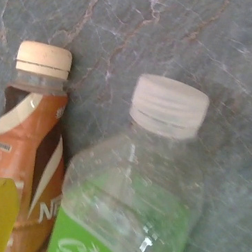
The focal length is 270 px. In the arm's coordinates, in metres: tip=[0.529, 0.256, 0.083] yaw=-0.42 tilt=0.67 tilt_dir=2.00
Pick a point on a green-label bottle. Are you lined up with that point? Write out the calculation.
Green-label bottle: at (141, 189)
Where the gripper would land if it went straight down: (195, 161)
Gap right in the image ≈ -0.012 m
Gap up in the image ≈ -0.007 m
Image right, in the arm's axes = (cos(yaw), sin(yaw)) = (cos(-0.42), sin(-0.42)) = (0.913, -0.408)
Image up, in the arm's axes = (-sin(yaw), cos(yaw)) = (0.408, 0.913)
Move = gap right · image right + gap up · image up = -0.012 · (0.913, -0.408) + (-0.007) · (0.408, 0.913) = (-0.014, -0.001) m
New position = tip + move = (0.529, 0.256) + (-0.014, -0.001) = (0.515, 0.255) m
Length of the move = √((-0.014)² + (-0.001)²) = 0.014 m
Lined up (within 0.02 m)? 0.014 < 0.02, so yes
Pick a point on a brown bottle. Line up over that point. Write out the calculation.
Brown bottle: at (31, 126)
Where the gripper would land if it went straight down: (195, 161)
Gap right in the image ≈ -0.090 m
Gap up in the image ≈ 0.012 m
Image right, in the arm's axes = (cos(yaw), sin(yaw)) = (cos(-0.42), sin(-0.42)) = (0.913, -0.408)
Image up, in the arm's axes = (-sin(yaw), cos(yaw)) = (0.408, 0.913)
Move = gap right · image right + gap up · image up = -0.090 · (0.913, -0.408) + 0.012 · (0.408, 0.913) = (-0.077, 0.048) m
New position = tip + move = (0.529, 0.256) + (-0.077, 0.048) = (0.452, 0.304) m
Length of the move = √((-0.077)² + 0.048²) = 0.091 m
Already lined up (within 0.02 m)? 0.091 ≥ 0.02, so no
